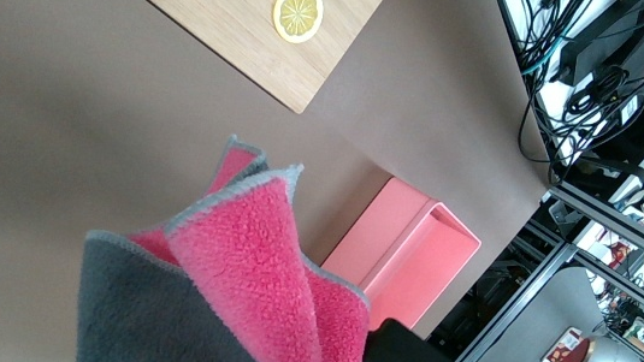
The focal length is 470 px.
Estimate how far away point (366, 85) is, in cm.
62.6
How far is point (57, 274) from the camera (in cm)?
49.2
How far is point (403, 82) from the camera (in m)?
0.67
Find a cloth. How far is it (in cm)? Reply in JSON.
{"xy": [231, 314], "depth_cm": 14.8}
